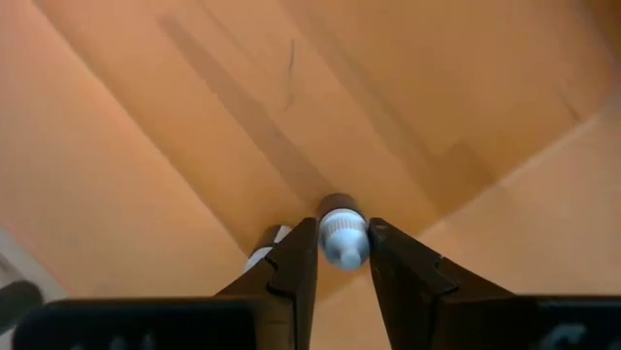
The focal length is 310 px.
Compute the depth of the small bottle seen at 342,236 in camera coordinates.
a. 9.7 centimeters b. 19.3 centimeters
a
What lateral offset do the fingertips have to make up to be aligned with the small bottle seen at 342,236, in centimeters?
Left by 0.2 centimeters
